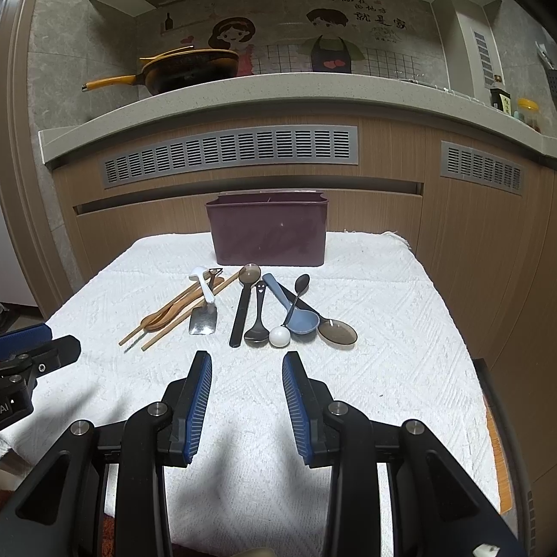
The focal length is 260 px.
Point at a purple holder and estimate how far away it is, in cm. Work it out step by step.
Location: (279, 227)
Opposite edges: (210, 226), (325, 228)
Size in pixels = √((325 − 210)² + (228 − 226)²) = 115 px
Real size ≈ 17.8 cm
Depth = focal length × real size / size in pixels = 260 × 17.8 / 115 = 40.2 cm
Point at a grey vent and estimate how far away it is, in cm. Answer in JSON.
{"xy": [268, 144], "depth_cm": 46.0}
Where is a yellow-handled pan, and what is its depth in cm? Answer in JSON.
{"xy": [182, 72], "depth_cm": 52.6}
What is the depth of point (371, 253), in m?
0.42
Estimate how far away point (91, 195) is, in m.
0.58
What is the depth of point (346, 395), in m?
0.20
